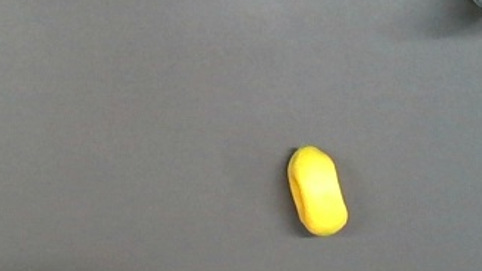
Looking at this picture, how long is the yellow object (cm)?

Around 8.1 centimetres

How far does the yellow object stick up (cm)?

Around 5.7 centimetres

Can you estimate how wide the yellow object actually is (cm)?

Around 4.0 centimetres

